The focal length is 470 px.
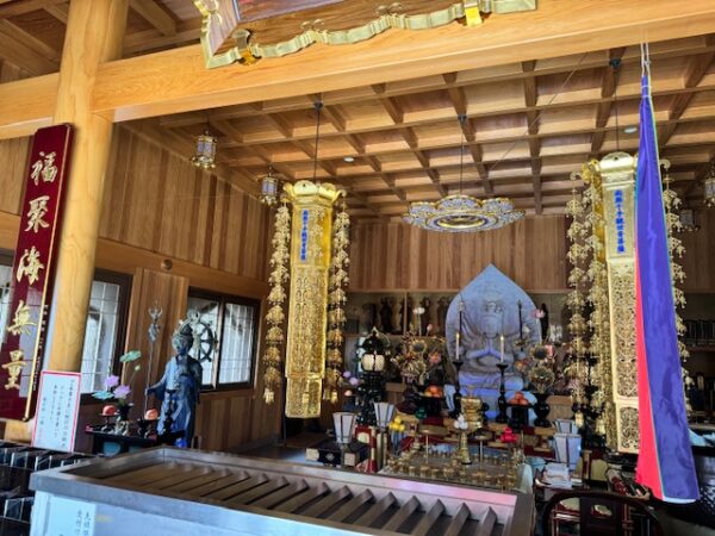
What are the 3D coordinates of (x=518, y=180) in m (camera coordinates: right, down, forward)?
(2.06, -1.12, 6.00)

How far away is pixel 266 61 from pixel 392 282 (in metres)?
5.85

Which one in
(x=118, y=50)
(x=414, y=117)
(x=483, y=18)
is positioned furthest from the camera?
(x=414, y=117)

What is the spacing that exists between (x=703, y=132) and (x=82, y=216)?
17.2 feet

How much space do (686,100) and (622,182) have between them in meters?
1.23

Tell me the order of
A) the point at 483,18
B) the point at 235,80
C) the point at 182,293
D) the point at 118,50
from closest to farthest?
the point at 483,18, the point at 235,80, the point at 118,50, the point at 182,293

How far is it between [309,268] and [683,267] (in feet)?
18.5

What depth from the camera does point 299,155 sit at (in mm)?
5383

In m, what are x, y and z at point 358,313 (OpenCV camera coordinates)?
(0.01, 0.80, 8.16)

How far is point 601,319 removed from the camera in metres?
3.53

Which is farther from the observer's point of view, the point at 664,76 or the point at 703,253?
the point at 703,253

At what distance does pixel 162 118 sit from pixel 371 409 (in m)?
3.46

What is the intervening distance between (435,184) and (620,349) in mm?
3533

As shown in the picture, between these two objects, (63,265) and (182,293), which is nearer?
(63,265)

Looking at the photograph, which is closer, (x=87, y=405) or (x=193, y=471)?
(x=193, y=471)

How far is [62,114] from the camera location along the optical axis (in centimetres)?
269

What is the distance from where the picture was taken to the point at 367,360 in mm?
4621

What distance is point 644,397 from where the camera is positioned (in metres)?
1.45

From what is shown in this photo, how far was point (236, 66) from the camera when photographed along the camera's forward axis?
2.27 metres

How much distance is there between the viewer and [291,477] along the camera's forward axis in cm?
175

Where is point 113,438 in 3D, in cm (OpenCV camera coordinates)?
(-179, 125, 345)

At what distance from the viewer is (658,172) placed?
155cm

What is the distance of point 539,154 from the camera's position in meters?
5.03
